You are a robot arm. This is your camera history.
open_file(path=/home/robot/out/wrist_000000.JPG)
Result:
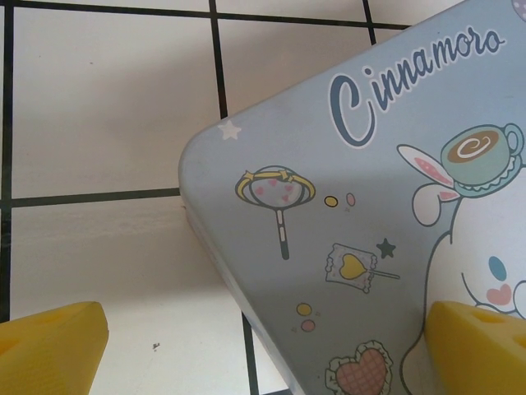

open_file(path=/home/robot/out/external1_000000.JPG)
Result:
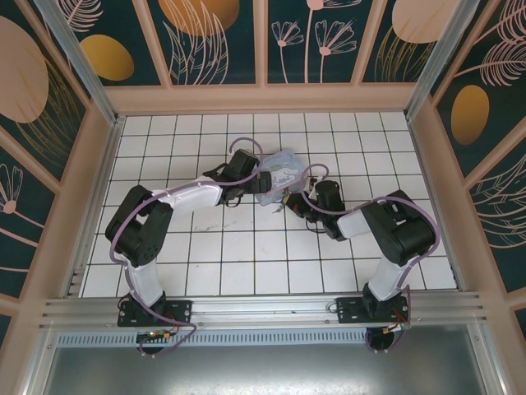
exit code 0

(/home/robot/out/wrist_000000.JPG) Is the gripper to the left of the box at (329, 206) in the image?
yes
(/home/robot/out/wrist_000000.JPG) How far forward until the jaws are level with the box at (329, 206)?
1.4 centimetres along the approach axis.
